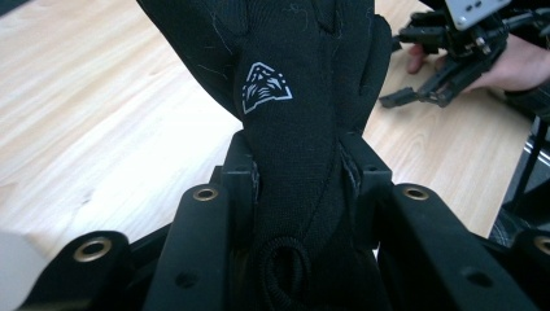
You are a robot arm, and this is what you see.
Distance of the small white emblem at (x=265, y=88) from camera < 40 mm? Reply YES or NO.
NO
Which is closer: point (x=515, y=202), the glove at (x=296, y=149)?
glove at (x=296, y=149)
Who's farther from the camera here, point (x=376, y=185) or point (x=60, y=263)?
point (x=376, y=185)
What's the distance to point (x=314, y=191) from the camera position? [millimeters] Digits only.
84
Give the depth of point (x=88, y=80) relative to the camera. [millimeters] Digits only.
318
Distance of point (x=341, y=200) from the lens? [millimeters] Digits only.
86
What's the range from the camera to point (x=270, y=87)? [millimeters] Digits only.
92
